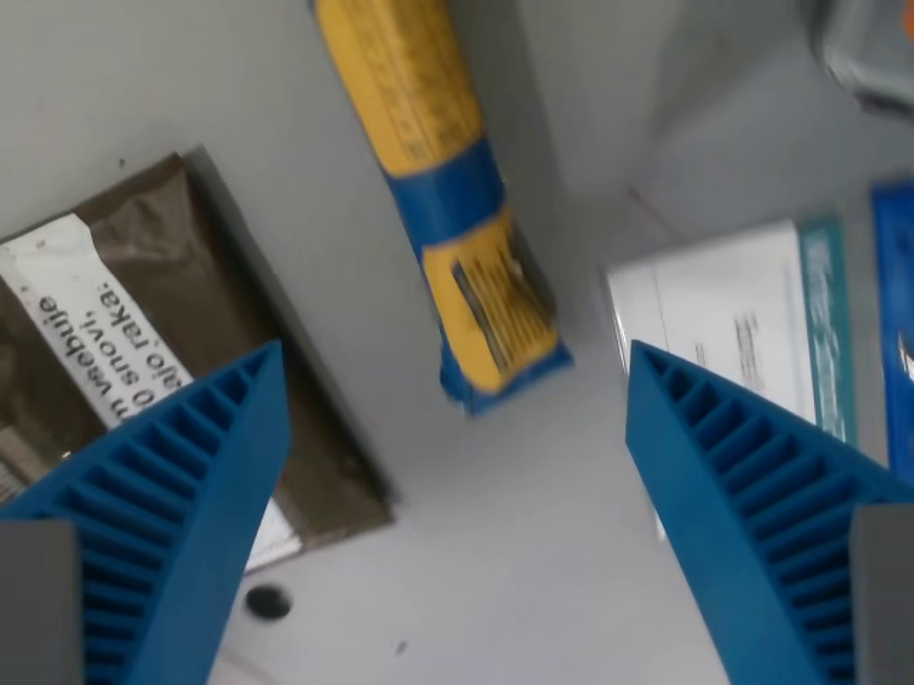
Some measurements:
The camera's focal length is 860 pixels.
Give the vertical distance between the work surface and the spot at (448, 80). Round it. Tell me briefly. It's 3 centimeters up.
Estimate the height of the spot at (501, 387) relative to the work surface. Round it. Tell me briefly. It's 3 centimeters up.
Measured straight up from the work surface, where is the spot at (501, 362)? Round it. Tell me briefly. Its height is 3 centimeters.
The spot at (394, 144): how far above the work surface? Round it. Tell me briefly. Its height is 3 centimeters.
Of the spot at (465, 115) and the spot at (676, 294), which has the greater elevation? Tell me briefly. The spot at (465, 115) is higher.
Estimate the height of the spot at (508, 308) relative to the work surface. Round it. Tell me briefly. Its height is 3 centimeters.
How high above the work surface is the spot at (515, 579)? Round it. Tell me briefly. It's 0 centimeters up.
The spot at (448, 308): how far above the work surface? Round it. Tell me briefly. It's 3 centimeters up.
